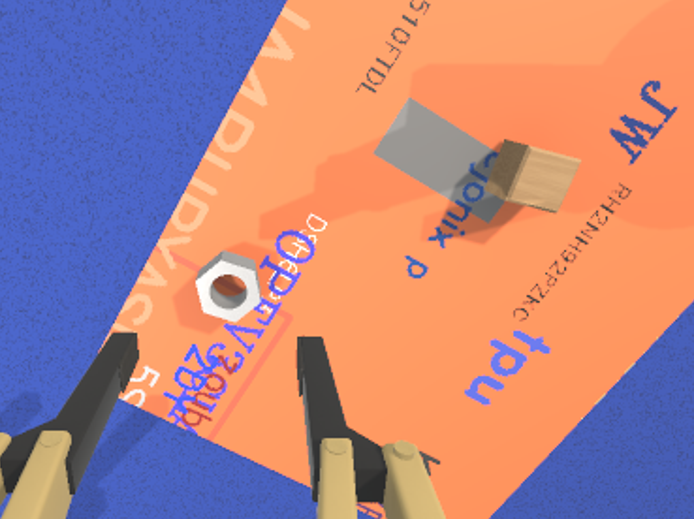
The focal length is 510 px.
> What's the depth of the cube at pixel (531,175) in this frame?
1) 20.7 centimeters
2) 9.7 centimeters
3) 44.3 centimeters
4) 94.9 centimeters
1)
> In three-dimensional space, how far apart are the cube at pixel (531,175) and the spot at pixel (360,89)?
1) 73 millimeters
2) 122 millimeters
1)
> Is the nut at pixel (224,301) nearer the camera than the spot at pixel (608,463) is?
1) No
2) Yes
2)
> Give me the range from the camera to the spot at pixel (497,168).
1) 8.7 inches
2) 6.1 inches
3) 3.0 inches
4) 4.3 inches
1)
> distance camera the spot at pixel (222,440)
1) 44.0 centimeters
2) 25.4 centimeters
2)
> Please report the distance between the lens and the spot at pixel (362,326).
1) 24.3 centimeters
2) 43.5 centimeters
1)
